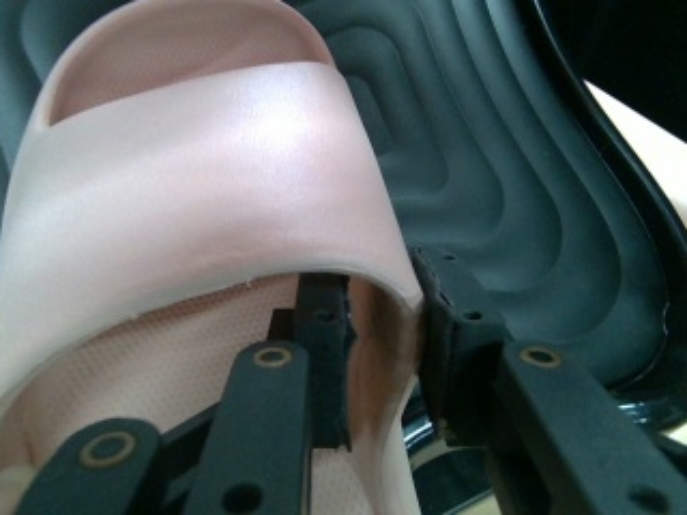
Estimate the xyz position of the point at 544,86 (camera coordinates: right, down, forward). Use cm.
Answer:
(9.4, -8.0, 22.0)

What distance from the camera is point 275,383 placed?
6.5 centimetres

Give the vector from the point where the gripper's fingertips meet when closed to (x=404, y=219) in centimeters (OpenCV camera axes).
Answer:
(2.0, -2.4, 8.9)

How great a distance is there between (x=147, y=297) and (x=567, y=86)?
0.21m

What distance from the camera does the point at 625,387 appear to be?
0.18 metres

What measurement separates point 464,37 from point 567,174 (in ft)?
0.27

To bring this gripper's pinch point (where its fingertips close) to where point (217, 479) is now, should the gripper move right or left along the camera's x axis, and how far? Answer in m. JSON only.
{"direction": "left", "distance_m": 0.020}

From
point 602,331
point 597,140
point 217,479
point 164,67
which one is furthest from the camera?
point 597,140

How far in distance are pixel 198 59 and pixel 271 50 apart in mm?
28

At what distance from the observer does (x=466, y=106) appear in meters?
0.22

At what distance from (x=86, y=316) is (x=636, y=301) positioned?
0.20 meters

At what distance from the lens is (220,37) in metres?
0.18

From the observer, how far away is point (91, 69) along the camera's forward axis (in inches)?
6.36

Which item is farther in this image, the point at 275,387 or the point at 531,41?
the point at 531,41

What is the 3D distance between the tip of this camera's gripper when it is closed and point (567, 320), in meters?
0.12

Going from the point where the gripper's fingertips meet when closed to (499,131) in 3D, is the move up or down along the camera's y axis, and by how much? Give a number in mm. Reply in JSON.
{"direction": "up", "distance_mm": 65}

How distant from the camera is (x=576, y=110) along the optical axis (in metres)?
0.21

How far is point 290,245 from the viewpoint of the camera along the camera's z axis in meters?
0.09

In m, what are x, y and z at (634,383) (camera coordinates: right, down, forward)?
(0.111, 0.048, 0.180)

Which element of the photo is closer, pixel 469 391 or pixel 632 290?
pixel 469 391

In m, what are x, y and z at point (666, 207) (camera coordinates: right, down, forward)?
(0.137, -0.021, 0.201)

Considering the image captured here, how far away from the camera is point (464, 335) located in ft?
0.25

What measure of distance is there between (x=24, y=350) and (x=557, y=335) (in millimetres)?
179

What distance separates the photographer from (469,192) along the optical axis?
0.21m

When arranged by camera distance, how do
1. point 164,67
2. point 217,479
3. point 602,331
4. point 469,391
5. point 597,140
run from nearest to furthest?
point 217,479 → point 469,391 → point 164,67 → point 602,331 → point 597,140

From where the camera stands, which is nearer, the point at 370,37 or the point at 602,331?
the point at 602,331
